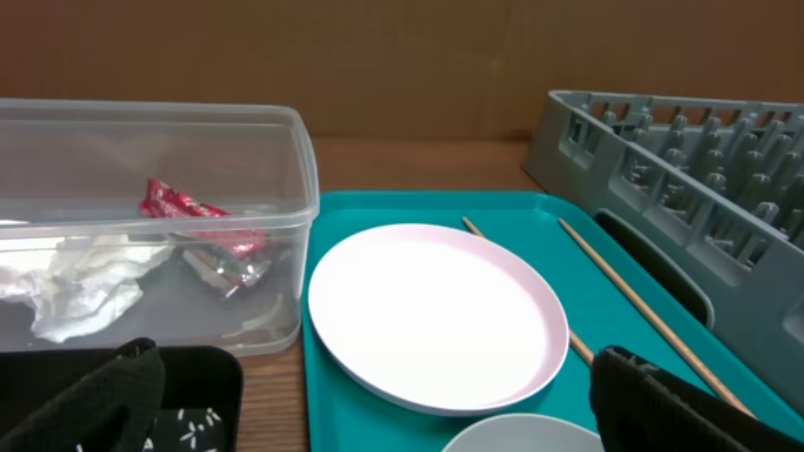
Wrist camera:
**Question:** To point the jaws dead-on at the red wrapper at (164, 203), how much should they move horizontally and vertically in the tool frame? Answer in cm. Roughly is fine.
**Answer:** The alignment correction needed for the red wrapper at (164, 203) in the gripper frame is 17 centimeters left and 8 centimeters down.

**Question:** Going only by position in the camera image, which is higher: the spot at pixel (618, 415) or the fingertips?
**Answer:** The fingertips are higher in the camera image.

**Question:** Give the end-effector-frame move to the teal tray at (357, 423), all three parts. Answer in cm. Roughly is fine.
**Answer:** Head 1 centimeter left, 15 centimeters down and 10 centimeters forward.

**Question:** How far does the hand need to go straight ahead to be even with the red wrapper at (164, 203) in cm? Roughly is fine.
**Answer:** 25 centimeters ahead.

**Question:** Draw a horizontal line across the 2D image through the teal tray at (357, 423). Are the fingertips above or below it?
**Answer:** In the 2D image, the fingertips are above the teal tray at (357, 423).

